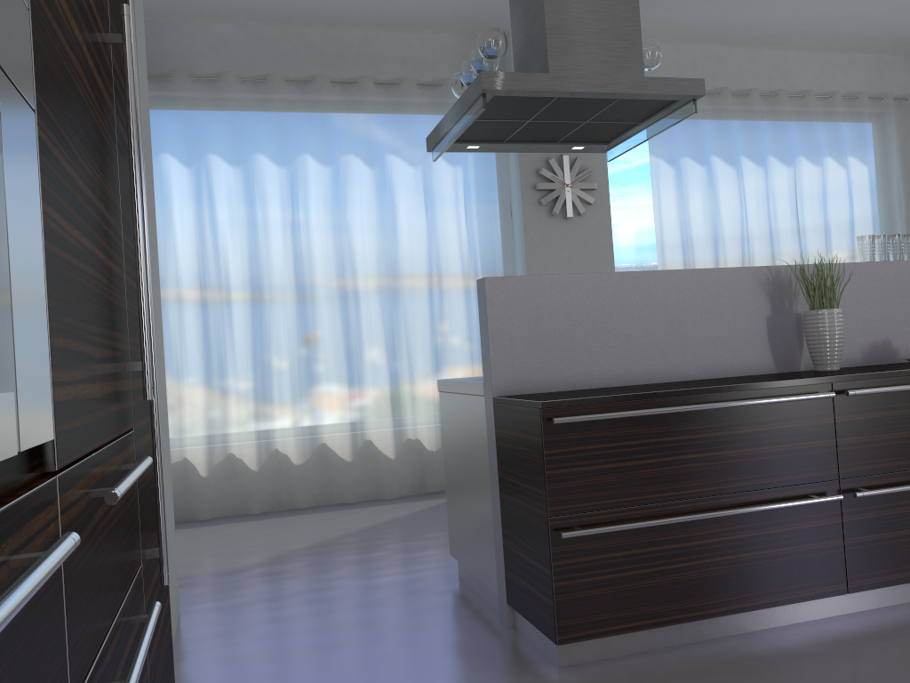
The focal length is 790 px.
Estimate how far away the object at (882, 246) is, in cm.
349.2
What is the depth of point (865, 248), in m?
3.435
